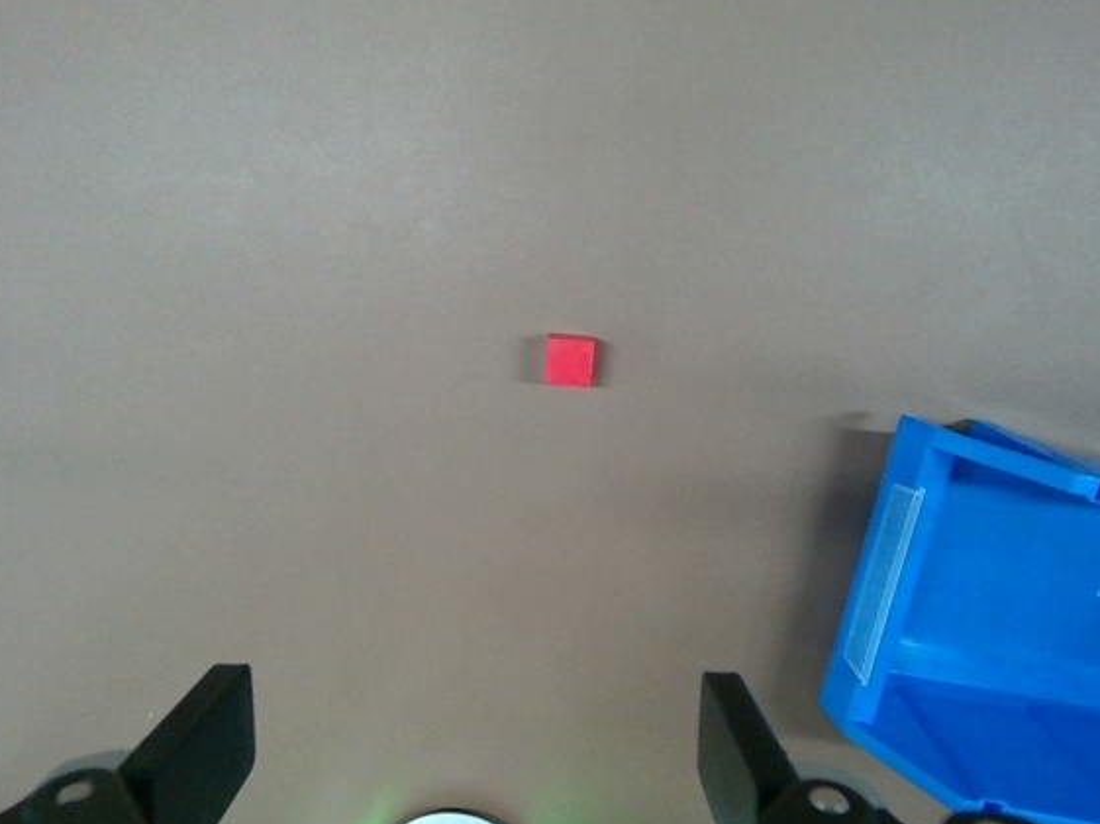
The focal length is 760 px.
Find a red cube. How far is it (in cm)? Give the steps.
Position in the image: (569, 361)
Edge pixels: (546, 358), (595, 363)
Size in the image = sqrt((595 - 546)**2 + (363 - 358)**2) = 49 px
True size ~ 3.6 cm
Depth = focal length * true size / size in the image = 760 * 3.6 / 49 = 55.8 cm
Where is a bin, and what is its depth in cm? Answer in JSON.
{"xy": [991, 618], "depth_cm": 61.7}
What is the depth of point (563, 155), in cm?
54.8
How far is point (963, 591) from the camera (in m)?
0.61
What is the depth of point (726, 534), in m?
0.61
